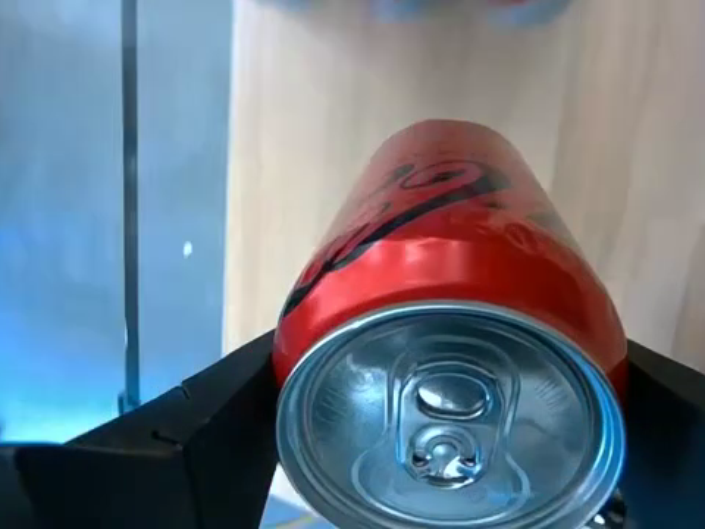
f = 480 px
Which vertical adjustment, up or down in the camera picture, aims the jaws straight at the red can @ (450,325)?
[A] up
[B] down
A
What is the distance between the camera and the red can @ (450,325)?
[A] 3.4 cm
[B] 6.9 cm
B
